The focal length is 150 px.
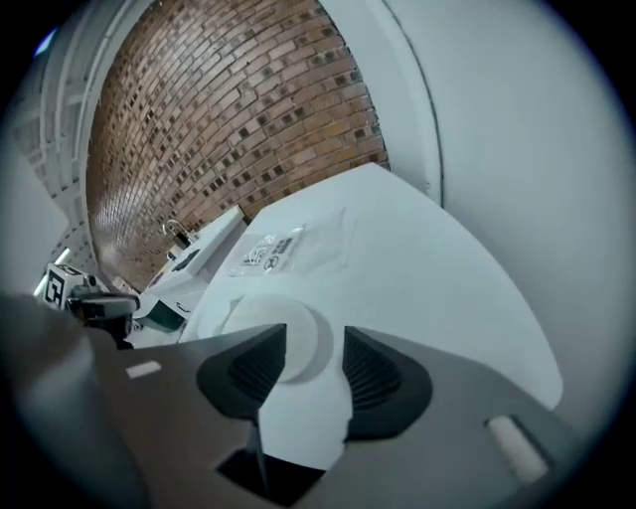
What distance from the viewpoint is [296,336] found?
6.92 inches

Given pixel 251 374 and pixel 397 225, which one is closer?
pixel 251 374

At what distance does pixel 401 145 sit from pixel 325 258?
483 millimetres

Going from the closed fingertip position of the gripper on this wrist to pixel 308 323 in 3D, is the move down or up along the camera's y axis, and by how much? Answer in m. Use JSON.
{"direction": "down", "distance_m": 0.039}

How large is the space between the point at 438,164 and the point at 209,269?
2.834 feet

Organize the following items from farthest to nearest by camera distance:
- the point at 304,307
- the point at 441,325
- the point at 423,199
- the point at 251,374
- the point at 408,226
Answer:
the point at 423,199
the point at 408,226
the point at 304,307
the point at 441,325
the point at 251,374

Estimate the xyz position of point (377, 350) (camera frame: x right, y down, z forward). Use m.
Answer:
(0.029, 0.048, 0.063)

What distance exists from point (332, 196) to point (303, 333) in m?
0.42

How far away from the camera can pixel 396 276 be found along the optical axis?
181 millimetres

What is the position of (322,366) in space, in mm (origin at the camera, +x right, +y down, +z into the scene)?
(6, 123, 139)

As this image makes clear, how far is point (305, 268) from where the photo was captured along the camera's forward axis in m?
0.27

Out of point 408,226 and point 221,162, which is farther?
point 221,162

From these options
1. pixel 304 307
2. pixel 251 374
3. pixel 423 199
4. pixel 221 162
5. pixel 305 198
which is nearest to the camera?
pixel 251 374

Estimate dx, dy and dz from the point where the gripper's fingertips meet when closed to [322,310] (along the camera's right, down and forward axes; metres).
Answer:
(0.015, 0.024, 0.085)

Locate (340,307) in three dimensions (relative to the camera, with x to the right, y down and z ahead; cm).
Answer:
(3.0, 7.0, 18.4)

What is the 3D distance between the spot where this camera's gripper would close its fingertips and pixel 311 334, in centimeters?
8.0

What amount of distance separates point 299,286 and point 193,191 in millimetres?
1030

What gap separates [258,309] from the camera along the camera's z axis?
23.6cm

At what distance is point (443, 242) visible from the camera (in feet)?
0.59

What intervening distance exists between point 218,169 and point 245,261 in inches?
26.21

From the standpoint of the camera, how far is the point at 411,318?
0.14 meters

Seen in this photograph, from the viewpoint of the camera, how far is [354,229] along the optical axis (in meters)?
0.29

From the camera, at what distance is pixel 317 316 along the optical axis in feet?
0.62

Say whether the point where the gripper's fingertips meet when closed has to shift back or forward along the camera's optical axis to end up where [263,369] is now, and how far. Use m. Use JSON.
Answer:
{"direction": "back", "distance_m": 0.036}

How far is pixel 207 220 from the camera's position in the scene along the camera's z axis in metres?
0.91

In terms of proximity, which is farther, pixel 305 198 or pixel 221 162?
pixel 221 162

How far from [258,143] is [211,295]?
68.4 cm
